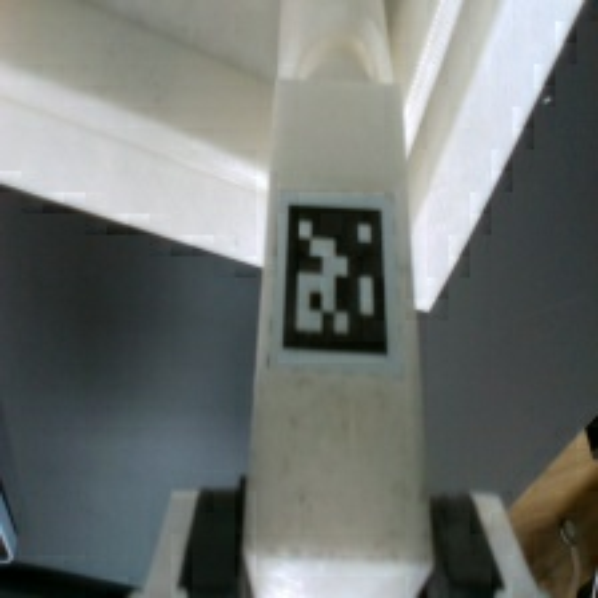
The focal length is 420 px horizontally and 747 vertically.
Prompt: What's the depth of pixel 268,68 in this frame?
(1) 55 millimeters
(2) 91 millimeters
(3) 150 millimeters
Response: 3

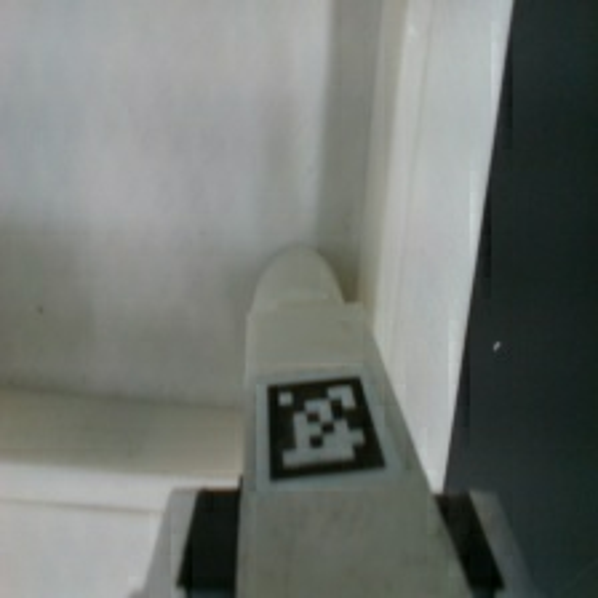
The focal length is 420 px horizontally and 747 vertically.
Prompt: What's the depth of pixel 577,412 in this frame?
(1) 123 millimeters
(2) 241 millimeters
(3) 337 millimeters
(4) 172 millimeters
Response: 4

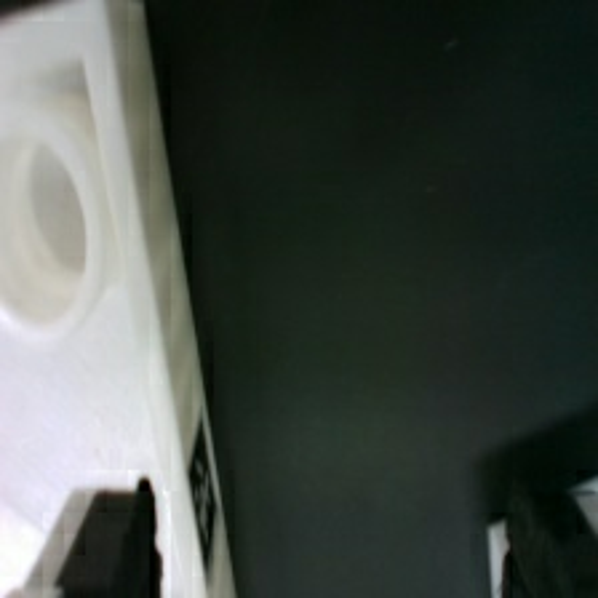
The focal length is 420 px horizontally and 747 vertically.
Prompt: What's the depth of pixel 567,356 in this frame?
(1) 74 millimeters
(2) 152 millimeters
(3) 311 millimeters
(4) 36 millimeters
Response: 2

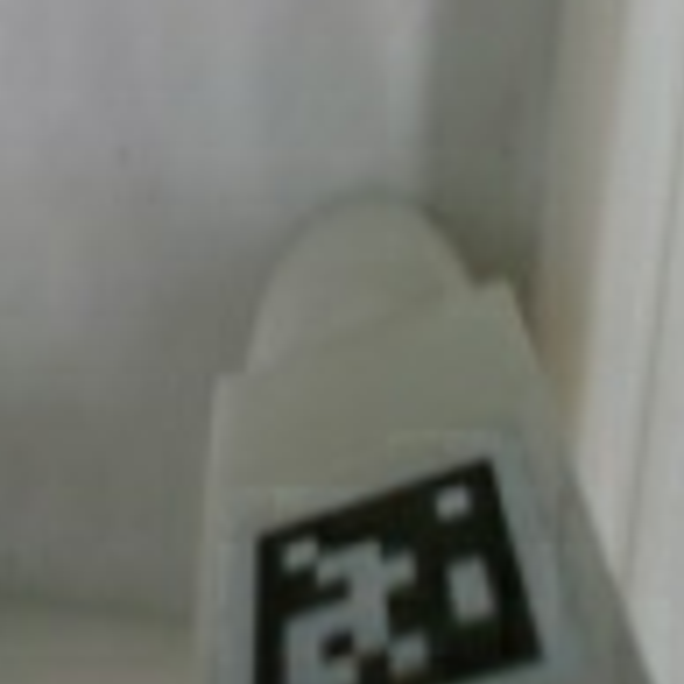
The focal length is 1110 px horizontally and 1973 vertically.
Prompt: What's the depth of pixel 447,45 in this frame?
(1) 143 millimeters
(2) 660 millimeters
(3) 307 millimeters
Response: 1

